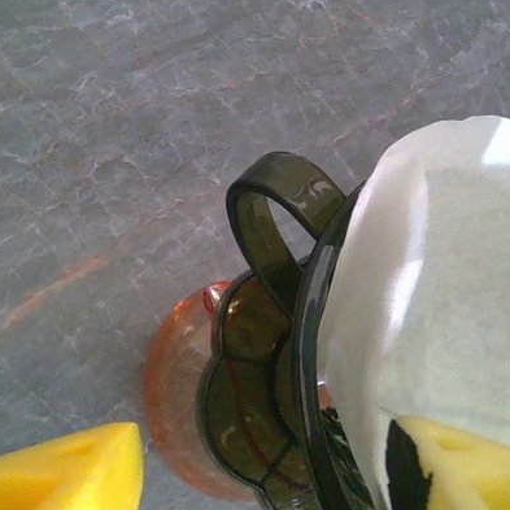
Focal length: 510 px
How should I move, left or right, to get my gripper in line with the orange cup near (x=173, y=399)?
Left
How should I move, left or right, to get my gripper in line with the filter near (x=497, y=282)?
Right
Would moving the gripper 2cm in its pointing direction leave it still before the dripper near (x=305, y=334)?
Nope
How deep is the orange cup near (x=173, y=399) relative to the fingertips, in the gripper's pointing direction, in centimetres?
11.7cm
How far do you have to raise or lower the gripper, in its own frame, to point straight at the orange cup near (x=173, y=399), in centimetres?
9.2cm down
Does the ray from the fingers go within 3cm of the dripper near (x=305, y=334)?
Yep
